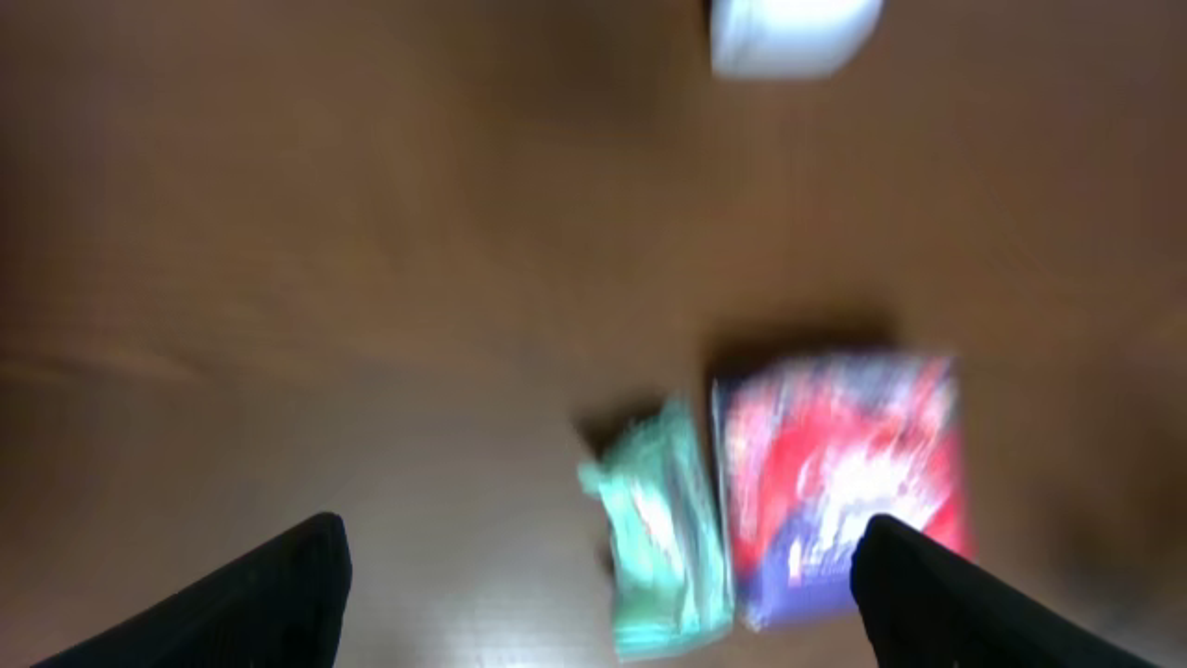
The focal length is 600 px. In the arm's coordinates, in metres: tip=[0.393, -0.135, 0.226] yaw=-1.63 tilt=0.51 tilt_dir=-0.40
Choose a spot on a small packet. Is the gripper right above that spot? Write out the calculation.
Small packet: pixel (650, 483)
Spot straight below the gripper: (512, 404)
Gap right in the picture ≈ 0.067 m
Gap up in the picture ≈ -0.037 m
Picture right, in the arm's axes = (cos(yaw), sin(yaw)) = (cos(-1.63), sin(-1.63)) = (-0.059, -0.998)
Picture up, in the arm's axes = (-sin(yaw), cos(yaw)) = (0.998, -0.059)
Move = gap right × picture right + gap up × picture up = 0.067 × (-0.059, -0.998) + (-0.037) × (0.998, -0.059) = (-0.041, -0.065) m
New position = tip + move = (0.393, -0.135) + (-0.041, -0.065) = (0.352, -0.200) m
Distance to move = √((-0.041)² + (-0.065)²) = 0.077 m
Lined up (within 0.02 m)? 0.077 ≥ 0.02, so no
